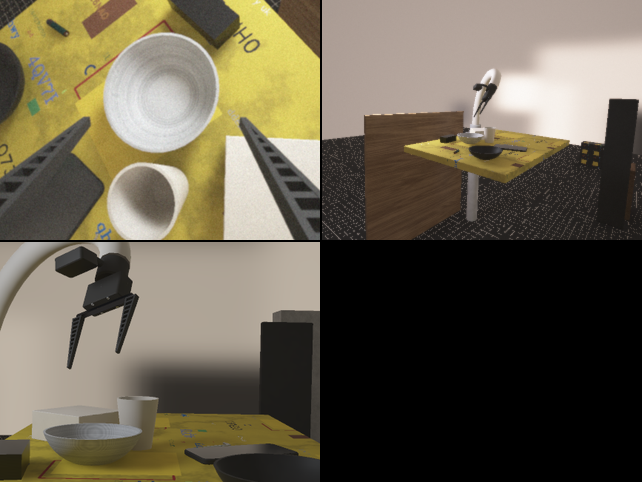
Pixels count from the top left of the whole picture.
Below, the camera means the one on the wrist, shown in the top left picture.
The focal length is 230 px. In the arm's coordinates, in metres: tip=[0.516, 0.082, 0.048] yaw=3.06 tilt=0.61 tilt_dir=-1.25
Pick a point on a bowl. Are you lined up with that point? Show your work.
Bowl: at (160, 92)
Spot straight below the gripper: (196, 130)
Error right in the picture ≈ -0.053 m
Error up in the picture ≈ 0.051 m
Picture right, in the arm's axes = (cos(yaw), sin(yaw)) = (cos(3.06), sin(3.06)) = (-0.997, 0.082)
Picture up, in the arm's axes = (-sin(yaw), cos(yaw)) = (-0.082, -0.997)
Move = error right × picture right + error up × picture up = -0.053 × (-0.997, 0.082) + 0.051 × (-0.082, -0.997) = (0.049, -0.055) m
Target = tip + move = (0.516, 0.082) + (0.049, -0.055) = (0.565, 0.027) m
Length of the move = √(0.049² + (-0.055)²) = 0.074 m
Lined up (within 0.02 m)? 0.074 ≥ 0.02, so no
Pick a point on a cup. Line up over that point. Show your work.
Cup: at (146, 201)
Spot straight below the gripper: (196, 130)
Error right in the picture ≈ -0.061 m
Error up in the picture ≈ -0.077 m
Picture right, in the arm's axes = (cos(yaw), sin(yaw)) = (cos(3.06), sin(3.06)) = (-0.997, 0.082)
Picture up, in the arm's axes = (-sin(yaw), cos(yaw)) = (-0.082, -0.997)
Move = error right × picture right + error up × picture up = -0.061 × (-0.997, 0.082) + (-0.077) × (-0.082, -0.997) = (0.067, 0.072) m
Target = tip + move = (0.516, 0.082) + (0.067, 0.072) = (0.583, 0.154) m
Length of the move = √(0.067² + 0.072²) = 0.098 m
Already lined up (within 0.02 m)? 0.098 ≥ 0.02, so no
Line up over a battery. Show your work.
Battery: at (58, 28)
Spot straight below the gripper: (196, 130)
Error right in the picture ≈ -0.221 m
Error up in the picture ≈ 0.160 m
Picture right, in the arm's axes = (cos(yaw), sin(yaw)) = (cos(3.06), sin(3.06)) = (-0.997, 0.082)
Picture up, in the arm's axes = (-sin(yaw), cos(yaw)) = (-0.082, -0.997)
Move = error right × picture right + error up × picture up = -0.221 × (-0.997, 0.082) + 0.160 × (-0.082, -0.997) = (0.207, -0.178) m
Target = tip + move = (0.516, 0.082) + (0.207, -0.178) = (0.723, -0.096) m
Length of the move = √(0.207² + (-0.178)²) = 0.273 m
Already lined up (within 0.02 m)? 0.273 ≥ 0.02, so no
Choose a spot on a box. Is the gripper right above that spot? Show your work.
Box: at (258, 209)
Spot straight below the gripper: (196, 130)
Error right in the picture ≈ 0.058 m
Error up in the picture ≈ -0.072 m
Picture right, in the arm's axes = (cos(yaw), sin(yaw)) = (cos(3.06), sin(3.06)) = (-0.997, 0.082)
Picture up, in the arm's axes = (-sin(yaw), cos(yaw)) = (-0.082, -0.997)
Move = error right × picture right + error up × picture up = 0.058 × (-0.997, 0.082) + (-0.072) × (-0.082, -0.997) = (-0.052, 0.077) m
Target = tip + move = (0.516, 0.082) + (-0.052, 0.077) = (0.464, 0.159) m
Length of the move = √((-0.052)² + 0.077²) = 0.093 m
Lined up (within 0.02 m)? 0.093 ≥ 0.02, so no
